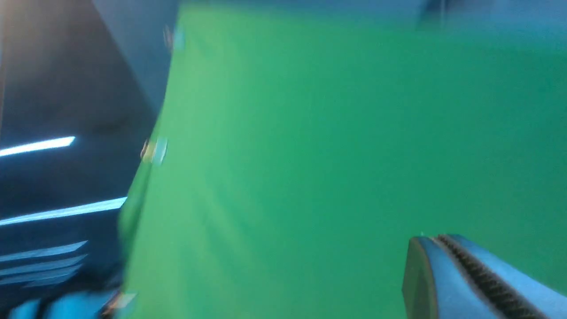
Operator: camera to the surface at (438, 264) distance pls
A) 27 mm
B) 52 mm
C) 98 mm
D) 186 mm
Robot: C)
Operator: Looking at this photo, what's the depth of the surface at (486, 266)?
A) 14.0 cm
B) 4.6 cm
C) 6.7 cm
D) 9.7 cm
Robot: D)
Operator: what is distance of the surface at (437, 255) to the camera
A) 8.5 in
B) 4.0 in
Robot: B)
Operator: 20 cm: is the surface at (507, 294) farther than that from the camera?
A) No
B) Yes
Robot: A)
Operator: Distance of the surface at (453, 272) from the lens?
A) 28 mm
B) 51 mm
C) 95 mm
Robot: C)
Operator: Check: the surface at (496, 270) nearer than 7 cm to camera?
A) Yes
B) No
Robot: B)
